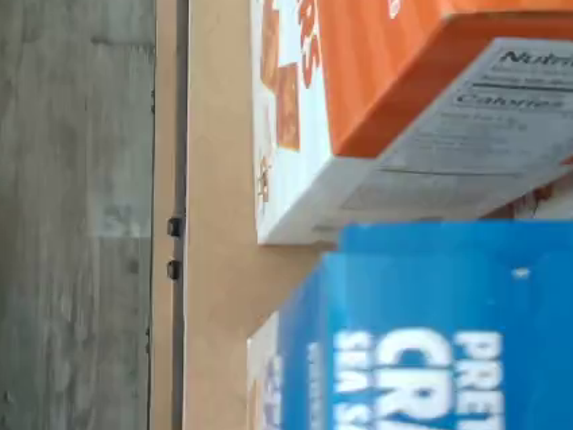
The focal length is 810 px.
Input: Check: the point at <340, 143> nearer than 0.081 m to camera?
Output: No.
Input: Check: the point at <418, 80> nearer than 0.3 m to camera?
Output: Yes.
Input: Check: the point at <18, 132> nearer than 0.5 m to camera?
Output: No.
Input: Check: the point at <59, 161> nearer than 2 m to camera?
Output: Yes.
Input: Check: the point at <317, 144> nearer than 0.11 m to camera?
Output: No.
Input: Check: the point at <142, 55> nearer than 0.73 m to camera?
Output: No.
